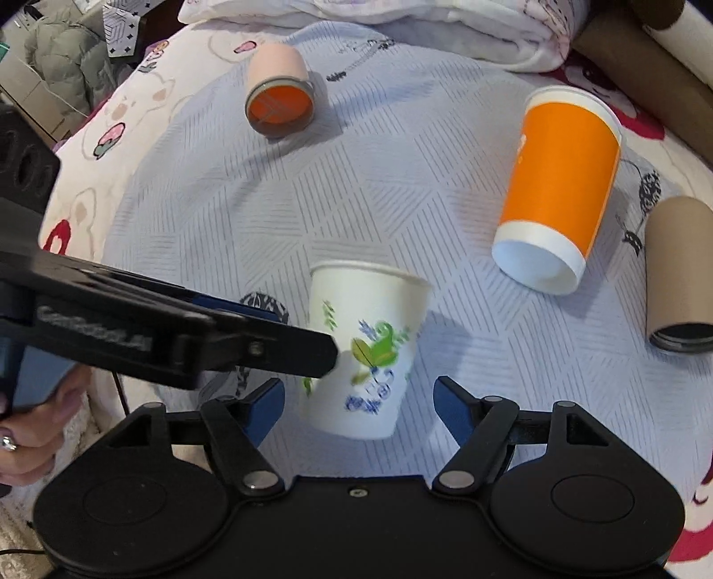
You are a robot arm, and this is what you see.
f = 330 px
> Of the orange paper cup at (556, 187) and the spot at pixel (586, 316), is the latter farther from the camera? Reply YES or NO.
YES
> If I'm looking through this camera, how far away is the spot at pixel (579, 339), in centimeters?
20.4 cm
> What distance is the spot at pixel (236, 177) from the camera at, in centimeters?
26.6 cm
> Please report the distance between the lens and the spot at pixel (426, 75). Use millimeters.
269 mm
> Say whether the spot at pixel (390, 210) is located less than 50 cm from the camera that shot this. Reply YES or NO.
YES
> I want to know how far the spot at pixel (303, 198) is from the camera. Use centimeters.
25.2 cm
